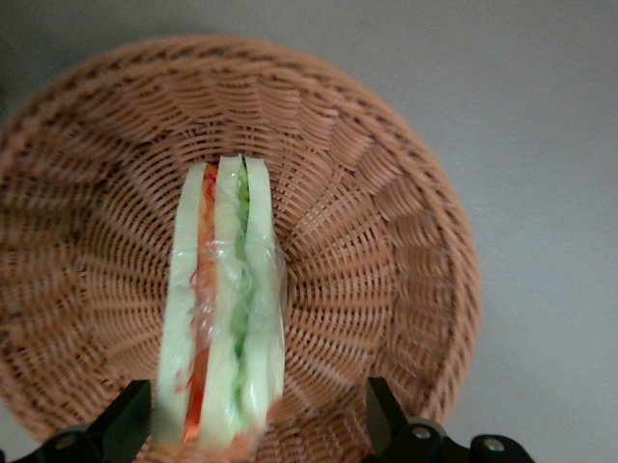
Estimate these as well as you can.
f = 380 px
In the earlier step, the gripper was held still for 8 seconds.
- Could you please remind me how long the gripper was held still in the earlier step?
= The gripper was held still for 8 seconds.
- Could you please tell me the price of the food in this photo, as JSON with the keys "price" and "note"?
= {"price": null, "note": "Sorry, the price can't be told from this photo."}
- Check if pixel x=23, y=144 is closer to camera than pixel x=575, y=208.
= Yes
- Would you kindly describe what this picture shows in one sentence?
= A clear-wrapped sandwich with red and green fillings lies in a round, reddish-brown wicker basket on a plain grey surface, with two black gripper fingers at the bottom edge.
- how far behind the sandwich seen at x=223, y=310, depth-wise, is pixel x=282, y=150? Measure in centimeters.
= 6.4
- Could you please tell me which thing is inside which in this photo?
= The wrapped sandwich is in the woven basket.
